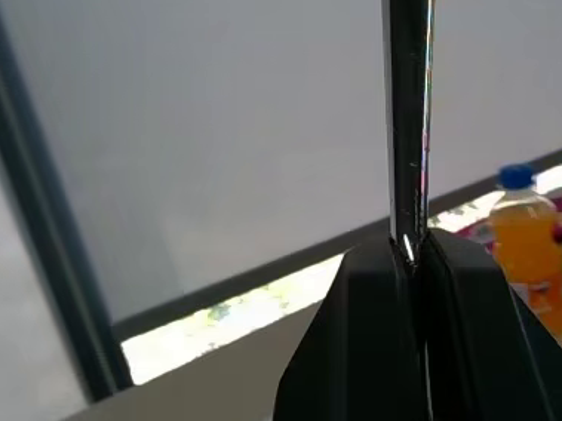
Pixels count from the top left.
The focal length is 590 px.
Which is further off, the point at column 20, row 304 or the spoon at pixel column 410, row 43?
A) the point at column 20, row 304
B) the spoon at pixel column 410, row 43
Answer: A
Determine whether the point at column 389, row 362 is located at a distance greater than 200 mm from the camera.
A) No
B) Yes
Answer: A
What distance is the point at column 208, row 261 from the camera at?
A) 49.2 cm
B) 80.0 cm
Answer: B
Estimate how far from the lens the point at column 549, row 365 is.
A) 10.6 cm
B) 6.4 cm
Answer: B
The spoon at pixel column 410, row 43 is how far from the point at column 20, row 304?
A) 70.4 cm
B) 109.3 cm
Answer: A
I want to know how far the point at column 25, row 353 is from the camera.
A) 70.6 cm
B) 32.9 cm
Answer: A
